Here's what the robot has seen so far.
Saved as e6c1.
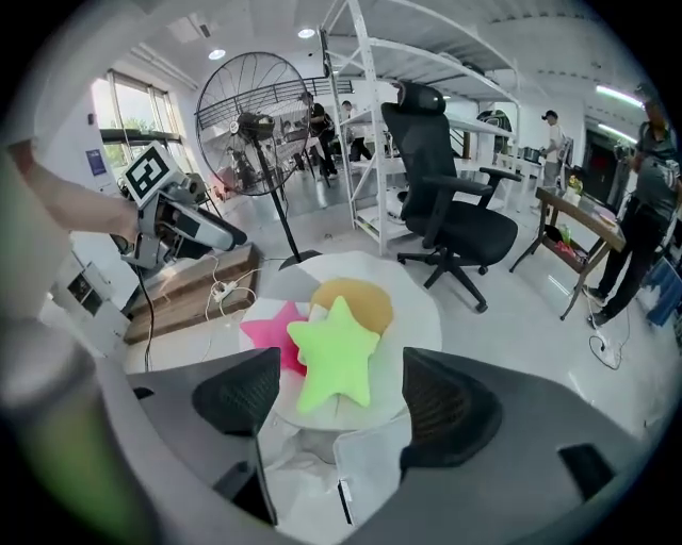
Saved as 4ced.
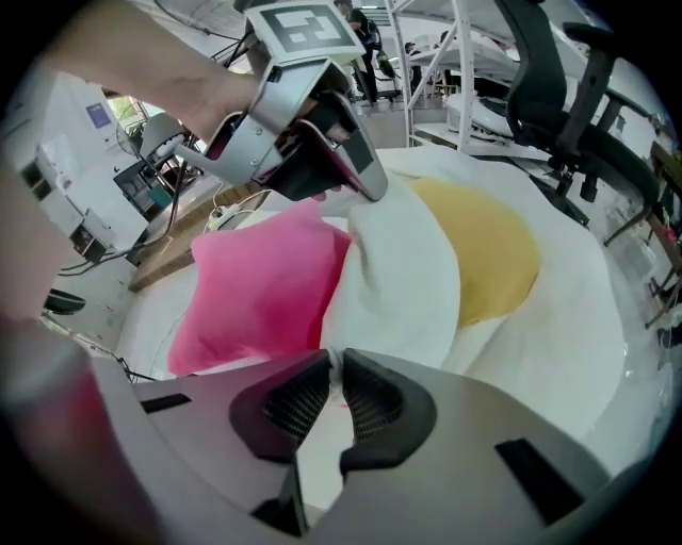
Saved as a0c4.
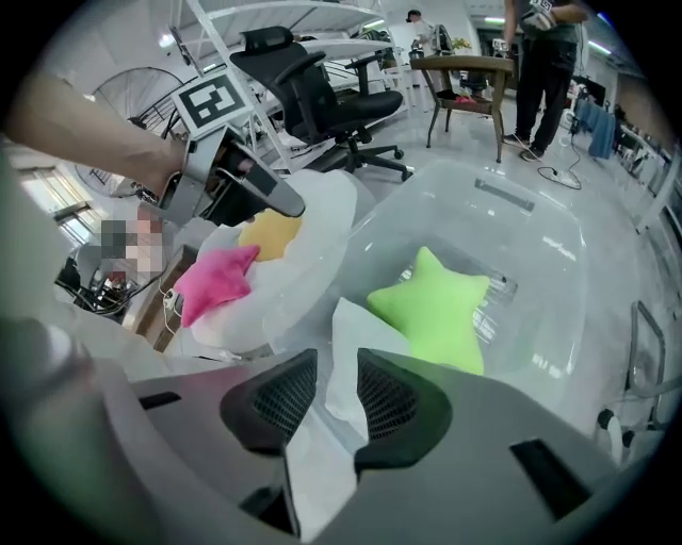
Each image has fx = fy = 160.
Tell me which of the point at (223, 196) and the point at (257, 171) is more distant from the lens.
point at (223, 196)
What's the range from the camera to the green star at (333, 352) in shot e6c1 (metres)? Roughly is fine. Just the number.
0.43
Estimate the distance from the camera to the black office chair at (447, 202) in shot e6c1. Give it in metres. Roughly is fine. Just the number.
0.49
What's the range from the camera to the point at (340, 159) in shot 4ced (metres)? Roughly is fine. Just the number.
0.11
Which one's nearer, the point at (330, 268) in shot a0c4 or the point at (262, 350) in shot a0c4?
point at (330, 268) in shot a0c4
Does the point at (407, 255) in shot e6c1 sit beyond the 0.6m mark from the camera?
yes
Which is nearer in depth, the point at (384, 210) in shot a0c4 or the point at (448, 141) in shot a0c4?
point at (384, 210) in shot a0c4
